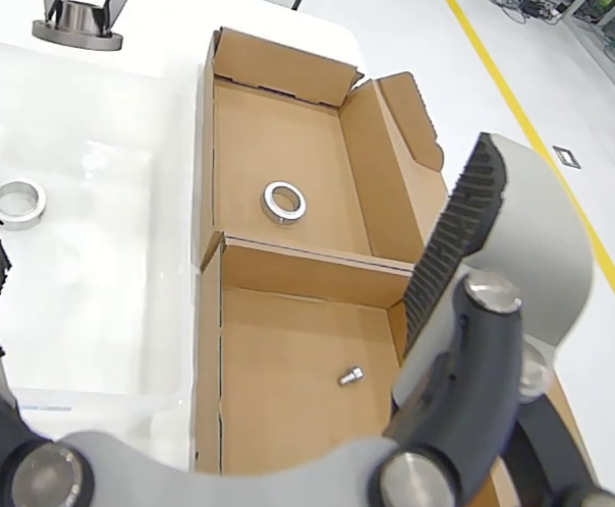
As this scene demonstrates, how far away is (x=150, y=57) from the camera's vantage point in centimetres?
58.8

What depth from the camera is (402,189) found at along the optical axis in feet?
1.894

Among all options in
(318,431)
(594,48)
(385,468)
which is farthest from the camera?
(594,48)

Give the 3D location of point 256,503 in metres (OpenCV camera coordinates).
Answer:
(-0.007, 0.030, 0.064)

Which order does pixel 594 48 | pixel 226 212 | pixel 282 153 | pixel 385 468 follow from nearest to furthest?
pixel 385 468 → pixel 226 212 → pixel 282 153 → pixel 594 48

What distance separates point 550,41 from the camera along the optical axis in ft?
11.119

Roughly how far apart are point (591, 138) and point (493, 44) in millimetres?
788

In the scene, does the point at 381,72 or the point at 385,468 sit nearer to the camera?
the point at 385,468

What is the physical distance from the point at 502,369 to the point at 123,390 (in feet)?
1.194

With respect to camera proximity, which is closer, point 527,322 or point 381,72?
point 527,322

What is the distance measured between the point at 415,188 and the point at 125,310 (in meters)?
0.358

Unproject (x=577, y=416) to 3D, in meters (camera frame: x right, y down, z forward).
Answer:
(0.789, 0.478, 1.651)

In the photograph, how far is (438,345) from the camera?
8.9 cm

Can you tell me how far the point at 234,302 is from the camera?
468 millimetres

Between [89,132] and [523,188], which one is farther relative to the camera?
[89,132]

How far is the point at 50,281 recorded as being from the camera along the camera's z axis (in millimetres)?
397

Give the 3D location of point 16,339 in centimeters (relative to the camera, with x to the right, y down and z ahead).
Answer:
(-22.4, 6.8, 36.6)

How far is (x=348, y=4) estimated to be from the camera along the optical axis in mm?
2508

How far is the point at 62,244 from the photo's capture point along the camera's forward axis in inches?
16.43

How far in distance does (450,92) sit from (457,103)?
74 mm

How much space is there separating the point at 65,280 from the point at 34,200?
0.276ft

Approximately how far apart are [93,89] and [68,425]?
297mm

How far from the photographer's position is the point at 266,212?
0.541 metres
